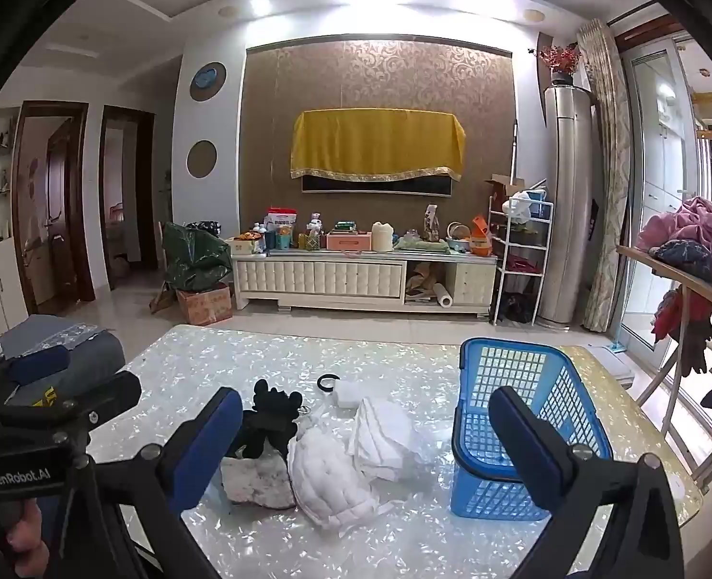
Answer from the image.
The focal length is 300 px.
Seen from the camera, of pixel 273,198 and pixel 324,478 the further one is pixel 273,198.
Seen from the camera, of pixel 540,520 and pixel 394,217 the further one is pixel 394,217.
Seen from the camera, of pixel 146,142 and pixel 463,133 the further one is pixel 146,142.
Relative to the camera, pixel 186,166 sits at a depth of 2.04 meters.
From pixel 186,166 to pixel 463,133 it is 2.20 meters.
